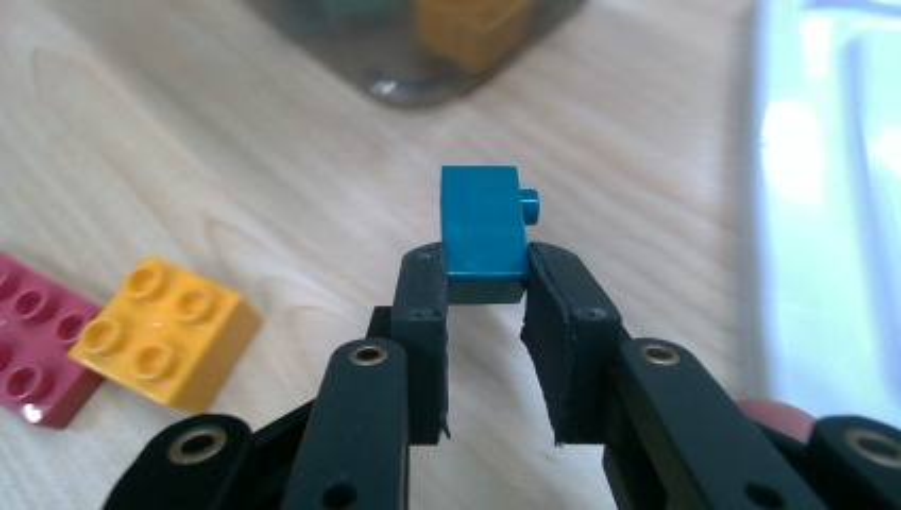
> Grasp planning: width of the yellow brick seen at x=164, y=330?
Looks like 0.036m.
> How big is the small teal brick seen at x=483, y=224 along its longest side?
It comes to about 0.034m.
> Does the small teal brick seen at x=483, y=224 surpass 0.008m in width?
yes
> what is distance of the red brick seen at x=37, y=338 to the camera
0.127m.
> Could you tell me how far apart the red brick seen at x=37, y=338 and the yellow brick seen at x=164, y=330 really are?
~0.042m
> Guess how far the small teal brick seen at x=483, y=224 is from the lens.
Close to 0.104m.
